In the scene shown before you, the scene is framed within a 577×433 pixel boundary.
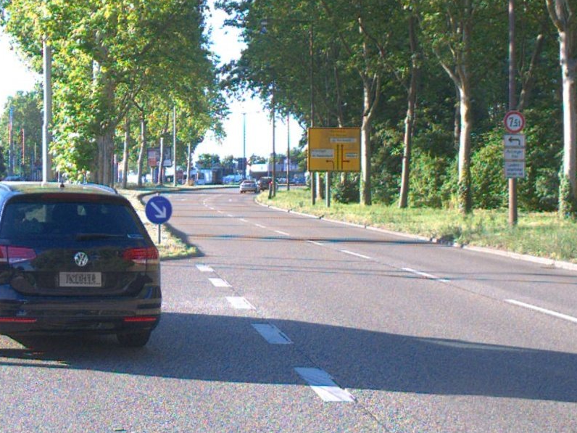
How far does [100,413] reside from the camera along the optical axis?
7687 millimetres

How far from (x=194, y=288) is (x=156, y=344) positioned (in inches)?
263

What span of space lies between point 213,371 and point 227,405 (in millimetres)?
1540

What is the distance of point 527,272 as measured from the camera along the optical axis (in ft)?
73.3

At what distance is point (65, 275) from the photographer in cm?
932

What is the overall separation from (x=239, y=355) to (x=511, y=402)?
2.71m

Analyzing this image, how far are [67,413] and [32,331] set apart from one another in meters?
1.53

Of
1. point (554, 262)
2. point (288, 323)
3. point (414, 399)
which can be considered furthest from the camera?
point (554, 262)

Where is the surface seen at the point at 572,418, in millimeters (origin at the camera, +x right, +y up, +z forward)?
(1856, -1266, 8103)

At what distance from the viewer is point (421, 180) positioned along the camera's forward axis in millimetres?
71764

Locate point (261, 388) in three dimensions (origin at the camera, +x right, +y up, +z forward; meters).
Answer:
(-0.21, -1.22, 8.85)

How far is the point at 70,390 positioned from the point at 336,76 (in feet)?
234

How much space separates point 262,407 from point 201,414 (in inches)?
21.6

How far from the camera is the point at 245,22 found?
7687cm

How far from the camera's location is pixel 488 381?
31.3 ft

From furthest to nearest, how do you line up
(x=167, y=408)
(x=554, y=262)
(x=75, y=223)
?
1. (x=554, y=262)
2. (x=75, y=223)
3. (x=167, y=408)

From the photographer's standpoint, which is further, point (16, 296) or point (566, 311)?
point (566, 311)

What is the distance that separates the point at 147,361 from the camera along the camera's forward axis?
982cm

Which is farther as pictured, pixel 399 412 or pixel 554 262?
pixel 554 262

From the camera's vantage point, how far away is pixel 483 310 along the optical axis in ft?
50.0

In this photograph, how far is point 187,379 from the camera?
30.0 ft

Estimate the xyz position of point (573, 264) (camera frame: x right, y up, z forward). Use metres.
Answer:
(5.73, -0.91, 24.79)
